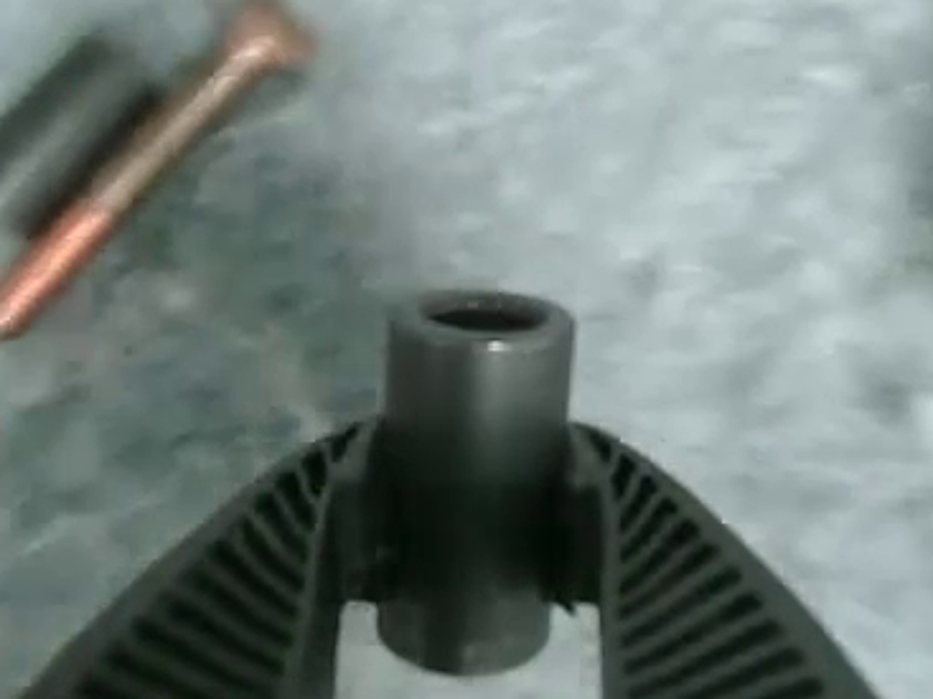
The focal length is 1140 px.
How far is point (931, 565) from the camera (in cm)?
17.4
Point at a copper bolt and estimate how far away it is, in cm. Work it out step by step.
Position in the image: (263, 41)
Endpoints: (21, 331), (288, 11)
Apparent size = √((288 − 21)² + (331 − 11)²) = 417 px
Physical size ≈ 7.1 cm
Distance = focal length × physical size / apparent size = 1140 × 7.1 / 417 = 19.4 cm
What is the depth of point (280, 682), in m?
0.09
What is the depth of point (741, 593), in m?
0.10
